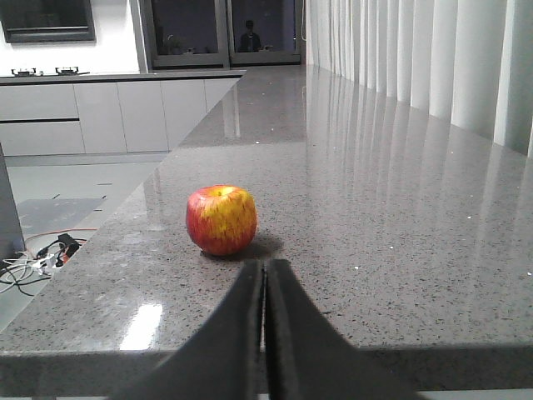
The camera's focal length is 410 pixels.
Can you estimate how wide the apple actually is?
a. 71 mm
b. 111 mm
a. 71 mm
